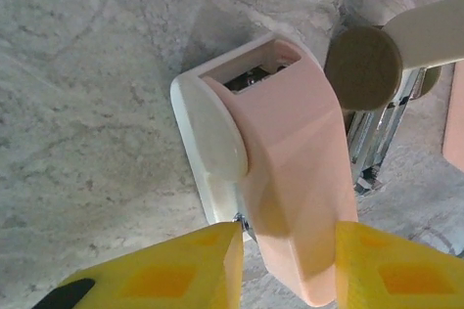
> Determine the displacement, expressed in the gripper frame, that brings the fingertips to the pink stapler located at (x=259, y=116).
left by 1 centimeter / up by 4 centimeters / back by 0 centimeters
